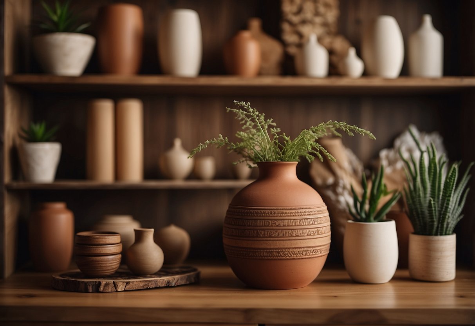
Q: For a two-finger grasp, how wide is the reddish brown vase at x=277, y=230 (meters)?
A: 0.211 meters
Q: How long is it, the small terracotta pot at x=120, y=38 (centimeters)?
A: 16.3 centimeters
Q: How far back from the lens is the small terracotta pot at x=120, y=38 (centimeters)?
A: 170.6 centimeters
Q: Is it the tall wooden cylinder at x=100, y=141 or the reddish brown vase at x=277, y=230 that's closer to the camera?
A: the reddish brown vase
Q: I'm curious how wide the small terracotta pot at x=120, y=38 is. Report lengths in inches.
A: 4.2 inches
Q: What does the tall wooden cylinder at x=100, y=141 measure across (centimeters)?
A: 6.5 centimeters
